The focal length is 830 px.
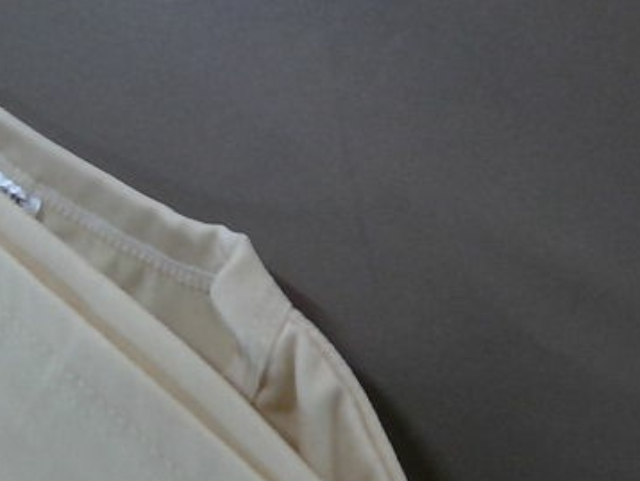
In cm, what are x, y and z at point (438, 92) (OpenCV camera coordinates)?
(2.9, -3.6, 20.6)

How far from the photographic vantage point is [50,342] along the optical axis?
20.9 cm

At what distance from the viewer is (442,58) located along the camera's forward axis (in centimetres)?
20.7

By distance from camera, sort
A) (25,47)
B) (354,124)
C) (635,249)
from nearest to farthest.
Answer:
(635,249), (354,124), (25,47)

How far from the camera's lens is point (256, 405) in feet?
0.650

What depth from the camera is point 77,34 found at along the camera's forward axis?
0.237m

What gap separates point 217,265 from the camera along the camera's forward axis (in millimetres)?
211

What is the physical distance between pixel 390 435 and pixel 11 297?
104 mm

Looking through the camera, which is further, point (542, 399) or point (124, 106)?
point (124, 106)

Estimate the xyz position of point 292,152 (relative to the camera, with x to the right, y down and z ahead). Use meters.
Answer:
(-0.007, -0.022, 0.215)

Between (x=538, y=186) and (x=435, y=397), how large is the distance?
5.6cm

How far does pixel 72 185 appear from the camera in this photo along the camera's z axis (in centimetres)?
22.7

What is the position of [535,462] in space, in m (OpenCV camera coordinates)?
(0.050, 0.051, 0.187)

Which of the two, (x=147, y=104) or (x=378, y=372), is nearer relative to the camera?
(x=378, y=372)

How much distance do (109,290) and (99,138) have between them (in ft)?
0.151

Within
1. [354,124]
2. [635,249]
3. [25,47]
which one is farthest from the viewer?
[25,47]

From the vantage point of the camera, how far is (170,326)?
0.688ft

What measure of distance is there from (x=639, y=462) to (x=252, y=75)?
134mm

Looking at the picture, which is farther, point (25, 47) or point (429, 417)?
point (25, 47)

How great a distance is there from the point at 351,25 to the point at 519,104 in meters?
0.048

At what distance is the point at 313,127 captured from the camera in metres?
0.214

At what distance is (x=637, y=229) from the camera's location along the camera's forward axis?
0.619 ft

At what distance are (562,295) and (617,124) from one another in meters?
0.042
